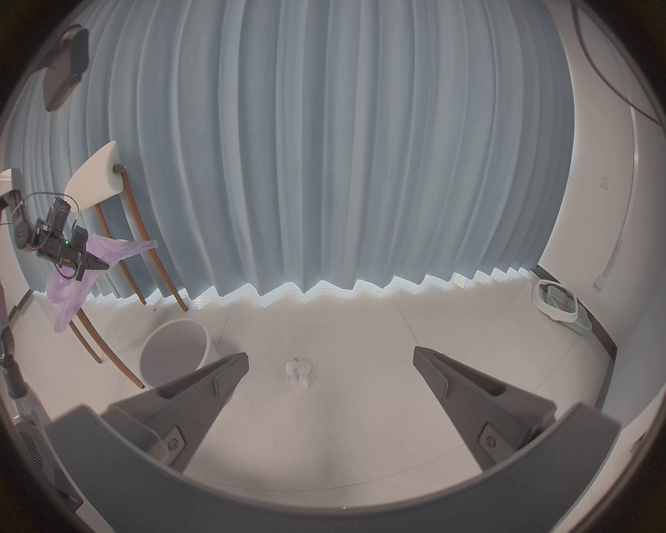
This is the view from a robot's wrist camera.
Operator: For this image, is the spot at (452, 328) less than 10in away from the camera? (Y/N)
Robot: N.
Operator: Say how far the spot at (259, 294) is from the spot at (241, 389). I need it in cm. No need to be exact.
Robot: ~43cm.
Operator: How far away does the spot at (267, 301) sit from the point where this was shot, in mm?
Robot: ~825mm.
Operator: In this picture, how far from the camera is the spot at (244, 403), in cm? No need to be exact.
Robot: ~44cm.
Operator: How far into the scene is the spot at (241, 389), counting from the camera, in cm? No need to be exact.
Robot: ~48cm.
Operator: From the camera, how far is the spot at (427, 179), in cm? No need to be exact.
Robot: ~60cm.
